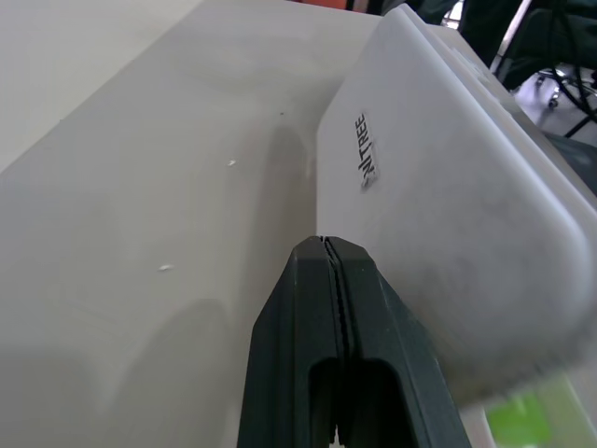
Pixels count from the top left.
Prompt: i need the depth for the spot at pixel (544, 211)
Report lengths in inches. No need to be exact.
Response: About 3 in

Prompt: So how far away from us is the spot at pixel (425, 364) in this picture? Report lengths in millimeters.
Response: About 61 mm

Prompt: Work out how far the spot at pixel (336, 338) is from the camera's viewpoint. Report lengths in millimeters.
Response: About 61 mm

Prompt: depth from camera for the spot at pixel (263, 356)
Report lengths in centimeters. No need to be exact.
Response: About 6 cm

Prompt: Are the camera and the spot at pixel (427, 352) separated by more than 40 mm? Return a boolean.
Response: True

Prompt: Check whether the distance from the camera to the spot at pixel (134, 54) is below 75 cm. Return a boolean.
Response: True

